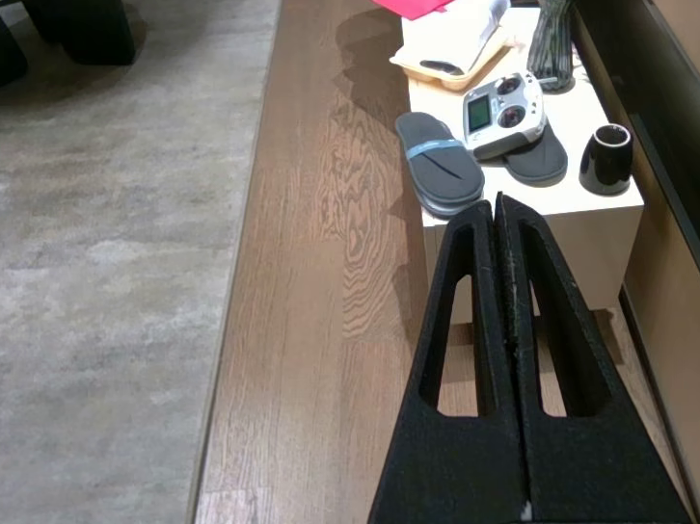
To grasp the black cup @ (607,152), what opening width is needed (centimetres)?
Approximately 8cm
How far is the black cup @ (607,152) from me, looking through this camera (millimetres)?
Approximately 1052mm
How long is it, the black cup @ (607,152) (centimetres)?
Approximately 12cm
